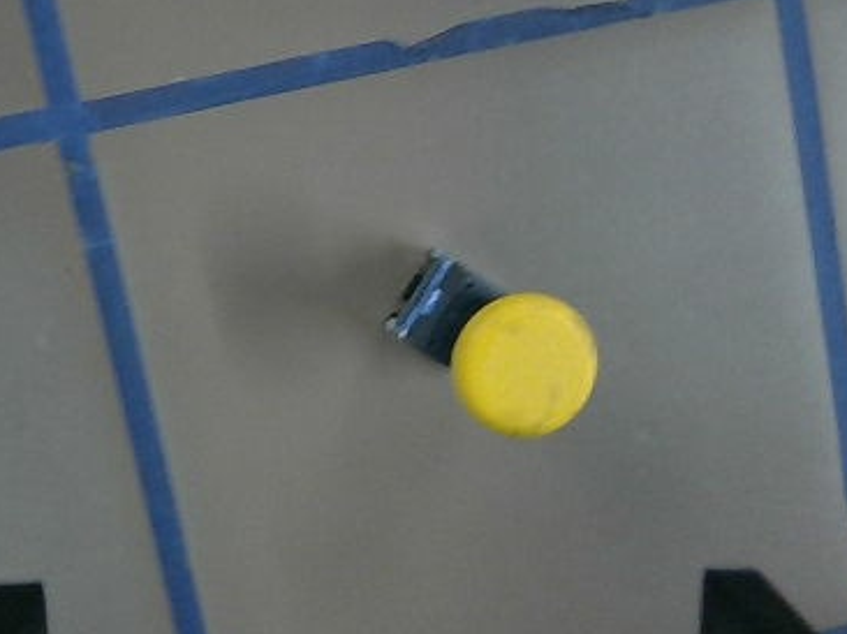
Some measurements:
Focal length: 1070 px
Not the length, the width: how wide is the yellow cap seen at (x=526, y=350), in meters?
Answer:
About 0.037 m
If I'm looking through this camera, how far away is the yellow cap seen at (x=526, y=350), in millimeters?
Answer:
About 279 mm
